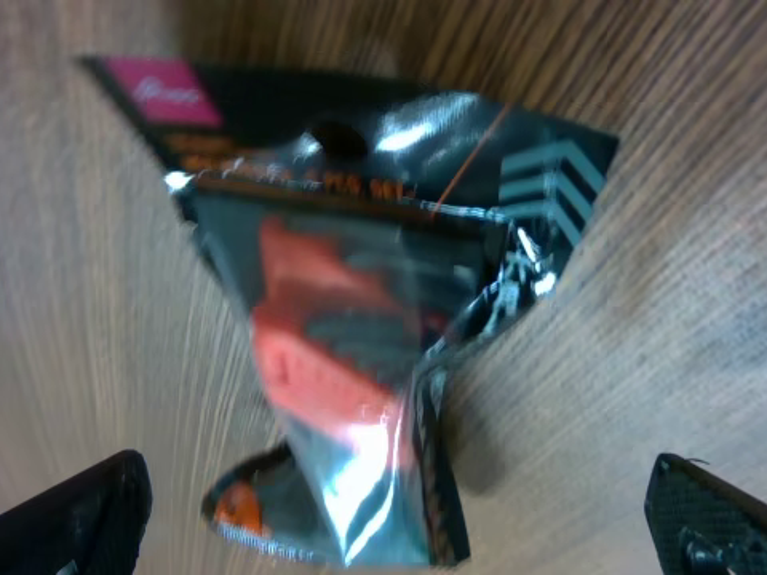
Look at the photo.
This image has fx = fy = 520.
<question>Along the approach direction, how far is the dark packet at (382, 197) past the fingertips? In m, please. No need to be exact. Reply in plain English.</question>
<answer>Ignoring sideways offset, the dark packet at (382, 197) is ahead of the fingertips along the gripper's pointing direction by 0.02 m.</answer>
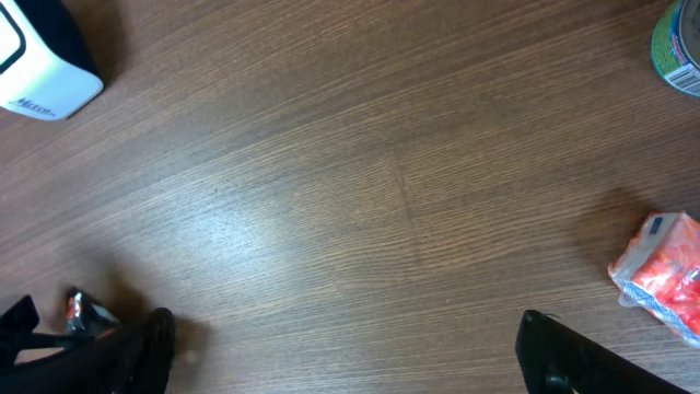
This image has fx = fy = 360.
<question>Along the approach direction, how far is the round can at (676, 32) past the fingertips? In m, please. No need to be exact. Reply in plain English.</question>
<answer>Ignoring sideways offset, the round can at (676, 32) is ahead of the fingertips along the gripper's pointing direction by 0.16 m.</answer>
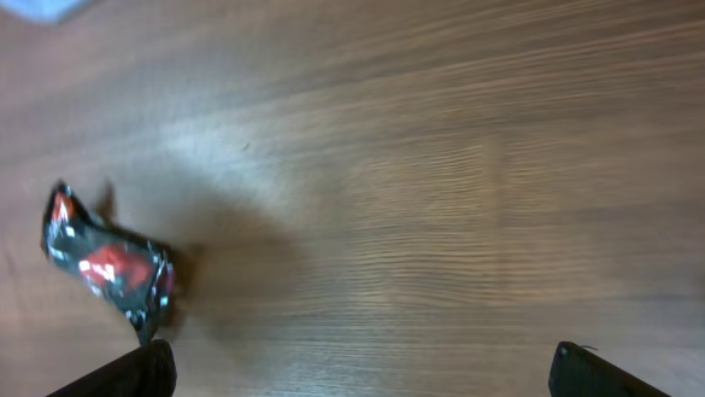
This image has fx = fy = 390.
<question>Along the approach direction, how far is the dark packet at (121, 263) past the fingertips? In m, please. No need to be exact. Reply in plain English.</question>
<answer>Ignoring sideways offset, the dark packet at (121, 263) is ahead of the fingertips along the gripper's pointing direction by 0.19 m.</answer>
